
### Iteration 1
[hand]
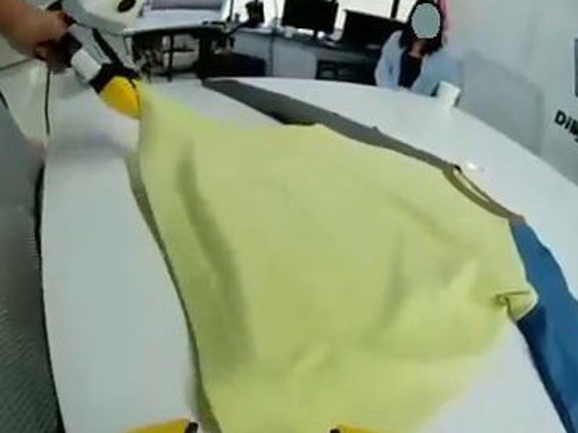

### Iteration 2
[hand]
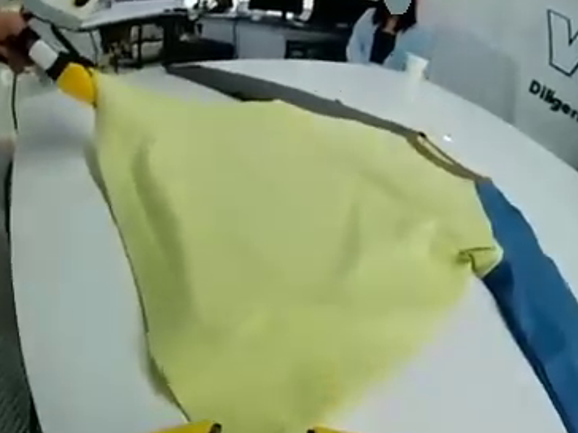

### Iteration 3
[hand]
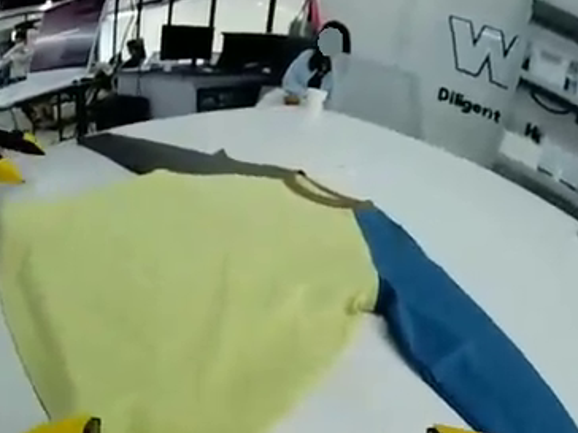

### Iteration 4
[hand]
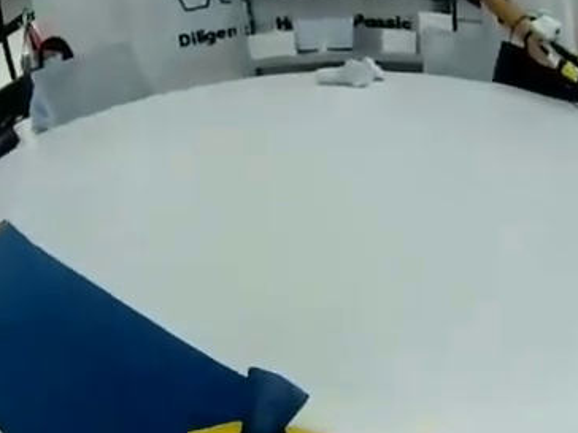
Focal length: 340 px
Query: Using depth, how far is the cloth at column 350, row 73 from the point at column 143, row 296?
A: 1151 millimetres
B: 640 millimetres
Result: B: 640 millimetres
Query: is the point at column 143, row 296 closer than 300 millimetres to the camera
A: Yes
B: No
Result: A: Yes
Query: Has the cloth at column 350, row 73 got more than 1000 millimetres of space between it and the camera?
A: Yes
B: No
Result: B: No
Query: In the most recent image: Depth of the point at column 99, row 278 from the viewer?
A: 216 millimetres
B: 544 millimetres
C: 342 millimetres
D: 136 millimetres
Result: A: 216 millimetres
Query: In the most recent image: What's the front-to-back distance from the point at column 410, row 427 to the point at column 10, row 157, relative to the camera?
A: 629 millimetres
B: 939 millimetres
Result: A: 629 millimetres
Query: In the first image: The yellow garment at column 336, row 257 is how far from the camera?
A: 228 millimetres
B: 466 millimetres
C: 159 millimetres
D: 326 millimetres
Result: A: 228 millimetres
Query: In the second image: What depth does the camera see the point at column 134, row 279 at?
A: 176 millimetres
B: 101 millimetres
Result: A: 176 millimetres
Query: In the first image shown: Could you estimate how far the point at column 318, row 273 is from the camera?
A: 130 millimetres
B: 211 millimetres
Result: B: 211 millimetres
